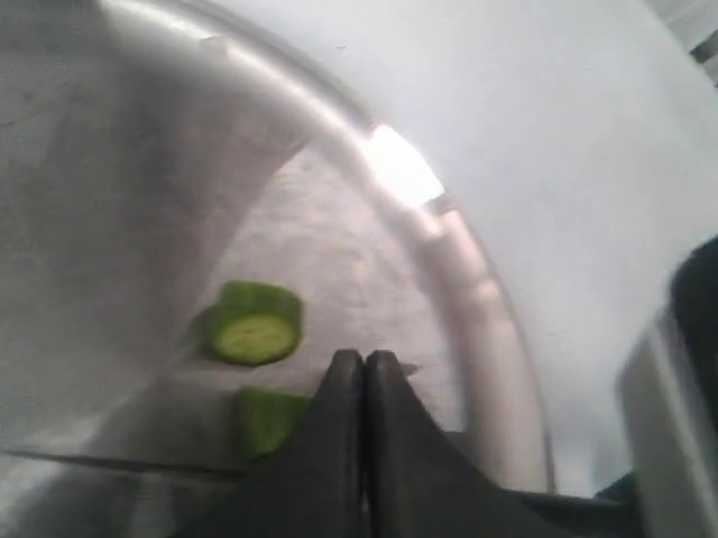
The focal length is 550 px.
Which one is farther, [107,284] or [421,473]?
[107,284]

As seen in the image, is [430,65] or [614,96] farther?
[614,96]

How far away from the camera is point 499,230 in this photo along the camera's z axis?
0.252 meters

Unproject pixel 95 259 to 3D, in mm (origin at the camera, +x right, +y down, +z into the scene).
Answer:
(-71, 4, 150)

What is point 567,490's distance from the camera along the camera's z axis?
205mm

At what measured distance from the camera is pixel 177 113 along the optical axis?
0.184m

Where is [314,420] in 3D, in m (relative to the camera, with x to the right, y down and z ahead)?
(-0.007, 0.028, 0.087)

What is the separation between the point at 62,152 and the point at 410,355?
0.125m

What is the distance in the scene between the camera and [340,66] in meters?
0.242

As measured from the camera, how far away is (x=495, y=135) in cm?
28.6

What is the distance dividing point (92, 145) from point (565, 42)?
13.23 inches

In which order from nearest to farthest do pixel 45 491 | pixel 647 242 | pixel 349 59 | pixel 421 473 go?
pixel 421 473 → pixel 45 491 → pixel 349 59 → pixel 647 242

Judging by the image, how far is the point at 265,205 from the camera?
0.187m

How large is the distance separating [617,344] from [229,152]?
0.647 feet

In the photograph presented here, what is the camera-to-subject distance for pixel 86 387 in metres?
0.136

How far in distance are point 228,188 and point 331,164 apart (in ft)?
0.150

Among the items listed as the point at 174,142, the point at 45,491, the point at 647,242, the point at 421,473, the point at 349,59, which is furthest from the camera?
the point at 647,242

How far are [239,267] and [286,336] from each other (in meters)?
0.030

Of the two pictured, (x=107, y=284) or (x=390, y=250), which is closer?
(x=107, y=284)

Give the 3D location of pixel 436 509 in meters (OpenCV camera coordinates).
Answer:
(0.009, 0.031, 0.064)

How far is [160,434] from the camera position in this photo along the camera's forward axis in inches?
5.51

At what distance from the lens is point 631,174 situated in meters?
0.351

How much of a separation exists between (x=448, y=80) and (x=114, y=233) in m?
0.191
